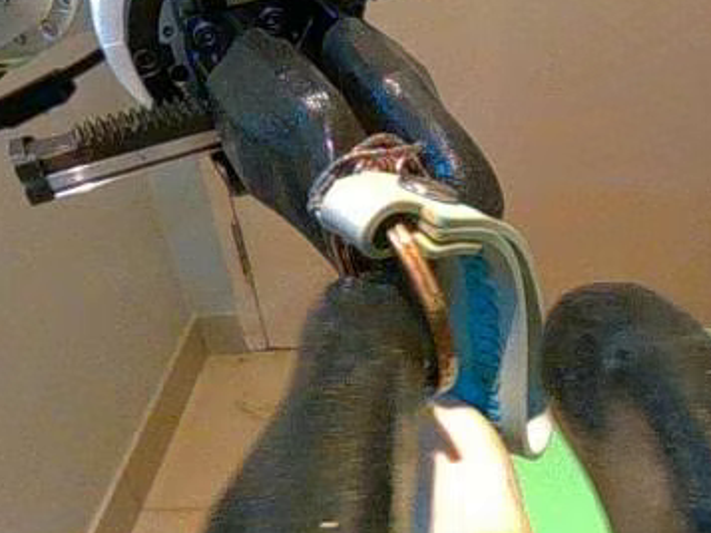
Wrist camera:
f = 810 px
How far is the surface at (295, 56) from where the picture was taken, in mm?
140 mm
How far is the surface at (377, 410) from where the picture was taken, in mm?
72 mm
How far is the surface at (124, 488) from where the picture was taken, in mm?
1233 mm
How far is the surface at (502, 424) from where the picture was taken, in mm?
122 mm
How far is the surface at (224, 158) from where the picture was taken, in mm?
180 mm
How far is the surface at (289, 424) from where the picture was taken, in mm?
71 mm
